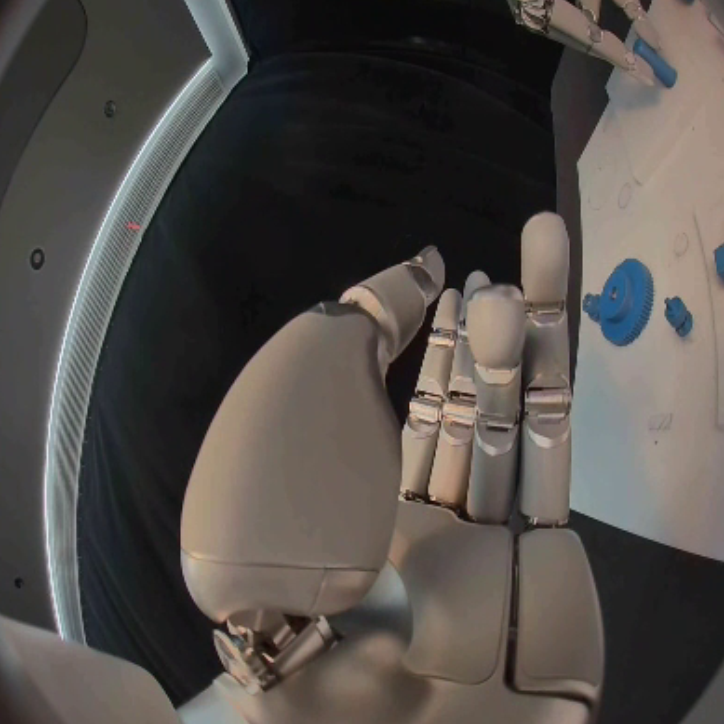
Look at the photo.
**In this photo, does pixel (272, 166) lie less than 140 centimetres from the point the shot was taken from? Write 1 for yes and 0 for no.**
1

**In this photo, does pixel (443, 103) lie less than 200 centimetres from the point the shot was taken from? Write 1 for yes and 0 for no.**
1

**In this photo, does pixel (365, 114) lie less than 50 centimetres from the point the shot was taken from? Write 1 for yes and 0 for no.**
0

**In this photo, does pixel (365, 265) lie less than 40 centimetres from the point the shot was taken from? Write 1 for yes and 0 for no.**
0

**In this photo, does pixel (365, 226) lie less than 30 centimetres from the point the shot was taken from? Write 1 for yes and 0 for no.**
0

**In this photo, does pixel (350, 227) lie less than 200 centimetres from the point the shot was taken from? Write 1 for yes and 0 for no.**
1

